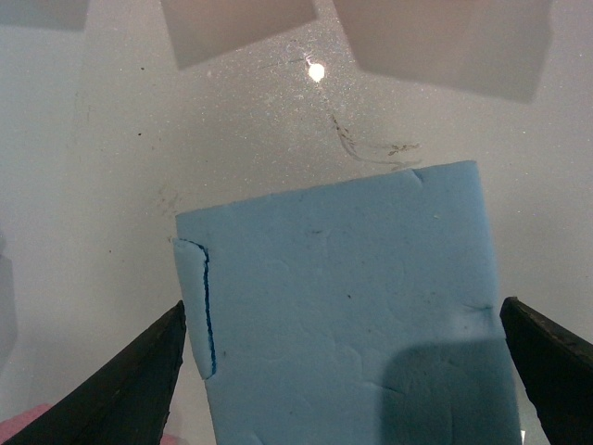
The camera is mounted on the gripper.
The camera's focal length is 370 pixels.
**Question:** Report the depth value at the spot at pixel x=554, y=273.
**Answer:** About 124 millimeters.

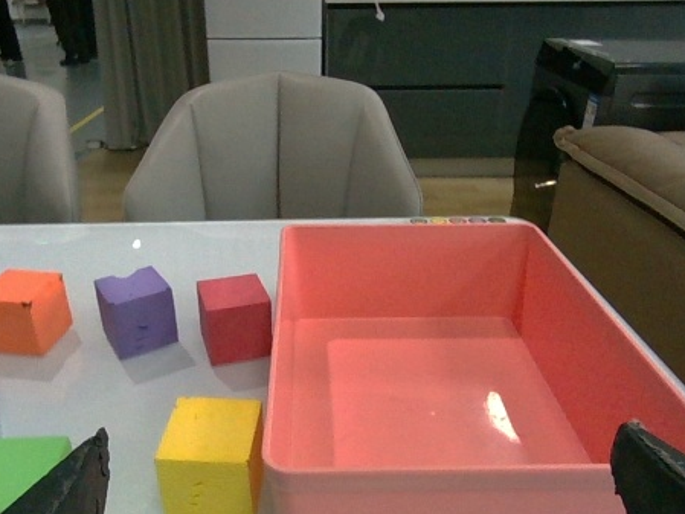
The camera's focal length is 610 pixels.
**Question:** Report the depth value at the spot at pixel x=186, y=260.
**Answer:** About 764 millimeters.

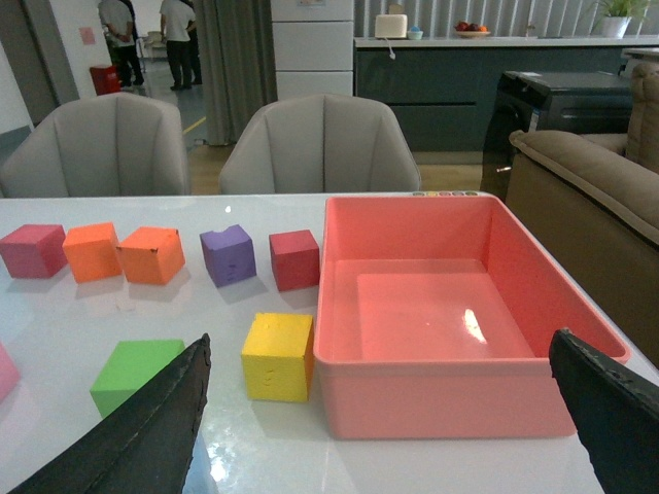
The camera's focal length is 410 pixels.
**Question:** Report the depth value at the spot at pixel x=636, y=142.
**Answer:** About 1433 millimeters.

